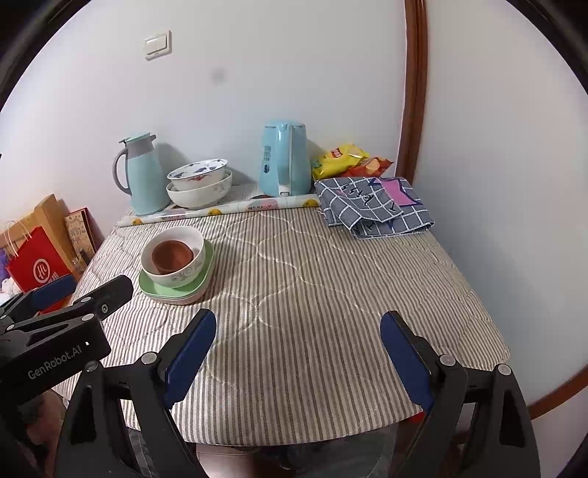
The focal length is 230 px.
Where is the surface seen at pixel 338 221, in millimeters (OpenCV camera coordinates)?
(91, -68, 509)

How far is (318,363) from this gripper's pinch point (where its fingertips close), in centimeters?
18.9

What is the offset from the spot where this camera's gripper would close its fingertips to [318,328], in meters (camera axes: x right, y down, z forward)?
(0.027, 0.077, 0.190)

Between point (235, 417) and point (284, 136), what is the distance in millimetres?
532

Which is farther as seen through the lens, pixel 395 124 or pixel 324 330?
pixel 395 124

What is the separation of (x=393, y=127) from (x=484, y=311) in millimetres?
642

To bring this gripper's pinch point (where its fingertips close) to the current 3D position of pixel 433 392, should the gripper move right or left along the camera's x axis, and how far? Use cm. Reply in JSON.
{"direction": "right", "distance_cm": 4.7}

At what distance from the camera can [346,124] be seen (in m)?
0.64

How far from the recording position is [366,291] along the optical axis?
0.38m

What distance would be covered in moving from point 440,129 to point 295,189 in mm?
487

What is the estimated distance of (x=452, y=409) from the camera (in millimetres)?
46

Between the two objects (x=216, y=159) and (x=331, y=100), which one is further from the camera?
(x=216, y=159)

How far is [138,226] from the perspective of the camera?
20.85 inches

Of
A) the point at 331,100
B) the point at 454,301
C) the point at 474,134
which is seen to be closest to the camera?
the point at 454,301

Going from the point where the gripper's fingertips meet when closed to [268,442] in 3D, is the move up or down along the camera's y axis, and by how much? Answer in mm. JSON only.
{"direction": "down", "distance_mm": 188}

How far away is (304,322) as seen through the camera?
32.7cm

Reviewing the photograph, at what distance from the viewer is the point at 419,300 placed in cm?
35.2

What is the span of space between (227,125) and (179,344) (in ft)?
2.24

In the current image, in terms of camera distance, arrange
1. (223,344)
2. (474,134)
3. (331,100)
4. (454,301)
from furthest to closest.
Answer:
1. (331,100)
2. (474,134)
3. (454,301)
4. (223,344)

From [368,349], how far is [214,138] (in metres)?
0.69

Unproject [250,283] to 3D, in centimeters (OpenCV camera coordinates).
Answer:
(-8.5, 5.7, 38.7)

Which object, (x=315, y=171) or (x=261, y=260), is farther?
(x=315, y=171)

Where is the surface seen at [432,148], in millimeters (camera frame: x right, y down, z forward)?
(426, -326, 578)

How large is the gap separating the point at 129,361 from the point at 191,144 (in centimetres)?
62.4

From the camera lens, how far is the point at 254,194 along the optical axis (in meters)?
0.64

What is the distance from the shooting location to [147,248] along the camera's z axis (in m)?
0.34

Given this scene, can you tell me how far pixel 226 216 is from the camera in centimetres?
55.2
